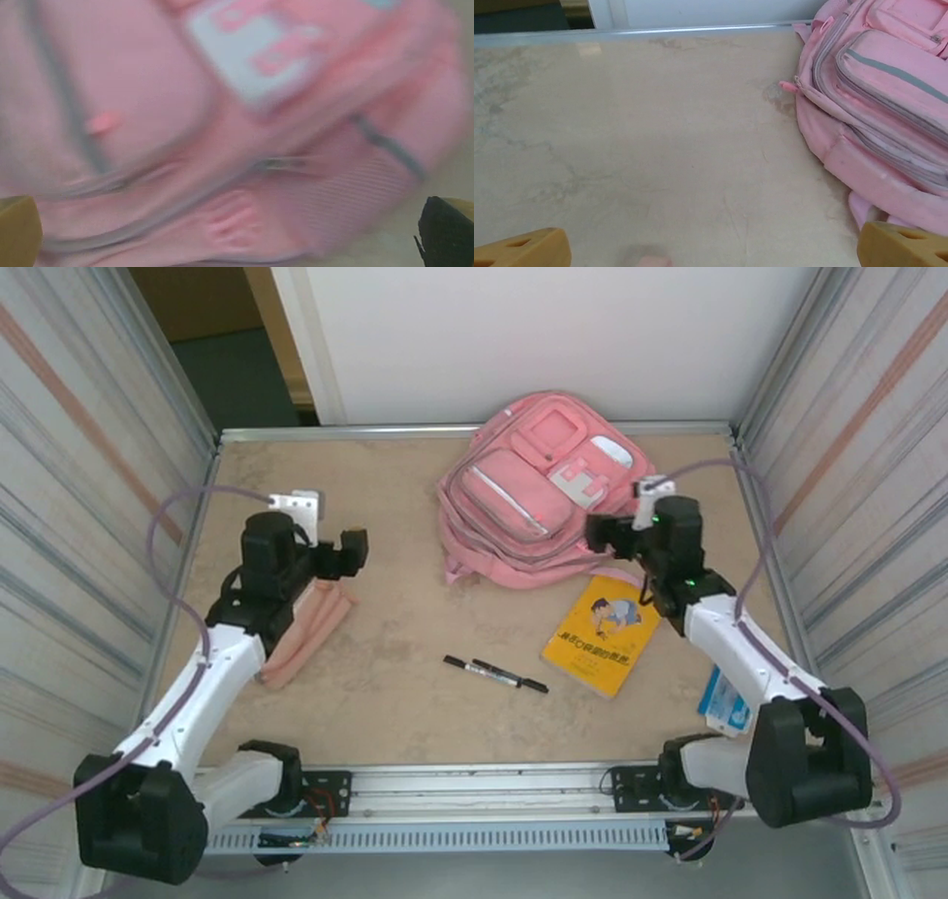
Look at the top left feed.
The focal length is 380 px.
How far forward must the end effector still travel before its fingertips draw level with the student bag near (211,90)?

0.170 m

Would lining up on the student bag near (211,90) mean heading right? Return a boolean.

False

